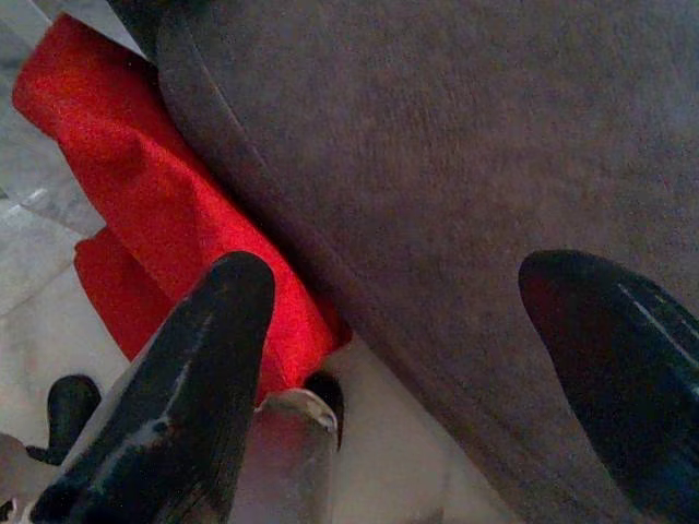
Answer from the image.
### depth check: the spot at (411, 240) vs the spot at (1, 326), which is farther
spot at (1, 326)

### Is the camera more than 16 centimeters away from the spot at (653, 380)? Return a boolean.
False

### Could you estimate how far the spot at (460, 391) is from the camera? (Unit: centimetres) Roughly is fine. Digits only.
23

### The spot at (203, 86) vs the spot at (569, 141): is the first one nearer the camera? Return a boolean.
False

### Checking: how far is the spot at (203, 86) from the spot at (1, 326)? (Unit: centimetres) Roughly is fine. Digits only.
58

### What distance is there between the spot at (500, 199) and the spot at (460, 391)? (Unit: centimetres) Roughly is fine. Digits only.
10

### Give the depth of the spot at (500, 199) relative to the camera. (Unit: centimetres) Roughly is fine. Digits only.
21

